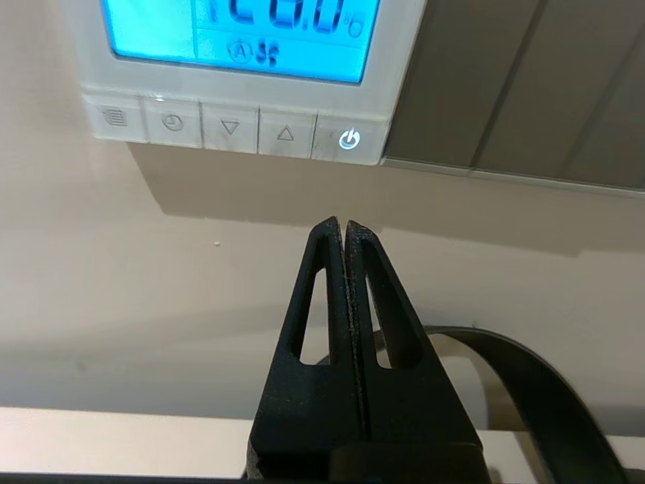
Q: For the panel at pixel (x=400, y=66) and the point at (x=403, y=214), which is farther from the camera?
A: The point at (x=403, y=214)
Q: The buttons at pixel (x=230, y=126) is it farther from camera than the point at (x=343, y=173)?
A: Nope
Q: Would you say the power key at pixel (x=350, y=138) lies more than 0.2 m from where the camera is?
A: Nope
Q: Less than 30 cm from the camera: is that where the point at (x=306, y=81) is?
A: Yep
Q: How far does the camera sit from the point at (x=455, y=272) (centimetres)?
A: 19.9 cm
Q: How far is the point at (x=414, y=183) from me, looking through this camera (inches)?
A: 6.4 in
